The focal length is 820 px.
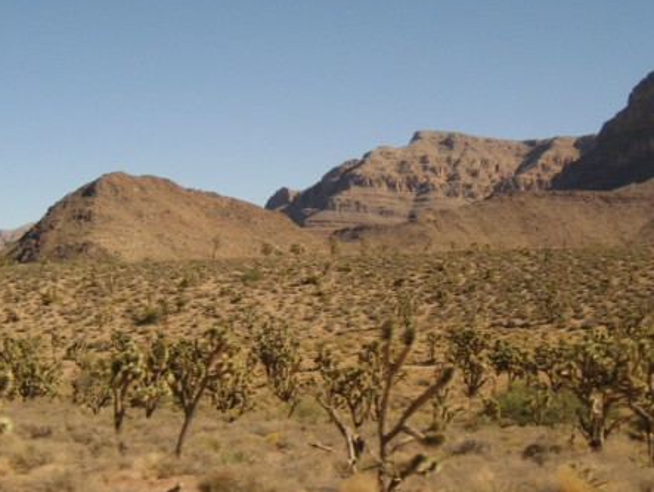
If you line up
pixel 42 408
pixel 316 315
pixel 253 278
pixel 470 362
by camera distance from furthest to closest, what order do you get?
pixel 253 278 → pixel 316 315 → pixel 470 362 → pixel 42 408

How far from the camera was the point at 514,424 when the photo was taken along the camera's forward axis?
30523mm

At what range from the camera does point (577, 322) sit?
5045 centimetres

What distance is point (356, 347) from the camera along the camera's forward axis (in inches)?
1870

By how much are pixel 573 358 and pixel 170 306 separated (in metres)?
41.2

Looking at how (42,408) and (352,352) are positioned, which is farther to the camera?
(352,352)

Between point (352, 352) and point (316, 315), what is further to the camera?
point (316, 315)

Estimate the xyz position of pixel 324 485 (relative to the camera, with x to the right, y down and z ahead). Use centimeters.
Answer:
(-6, 466, 1593)

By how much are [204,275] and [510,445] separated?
159ft

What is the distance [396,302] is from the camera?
2343 inches

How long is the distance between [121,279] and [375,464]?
54350 mm

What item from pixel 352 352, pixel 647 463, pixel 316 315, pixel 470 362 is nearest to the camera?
pixel 647 463

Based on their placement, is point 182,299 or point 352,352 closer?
point 352,352

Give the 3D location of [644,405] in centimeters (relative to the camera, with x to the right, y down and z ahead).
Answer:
(758, 383, 1989)

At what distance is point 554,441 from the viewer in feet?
77.3

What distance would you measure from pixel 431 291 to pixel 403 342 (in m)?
49.1

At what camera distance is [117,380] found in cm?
2244

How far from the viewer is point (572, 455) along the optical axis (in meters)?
19.6

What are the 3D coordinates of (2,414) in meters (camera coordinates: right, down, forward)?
(-11.36, 5.90, 28.35)

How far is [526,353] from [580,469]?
2123 cm

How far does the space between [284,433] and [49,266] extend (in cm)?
5660

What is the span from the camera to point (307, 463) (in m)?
18.2

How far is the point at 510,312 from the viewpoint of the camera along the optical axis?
55.1 m
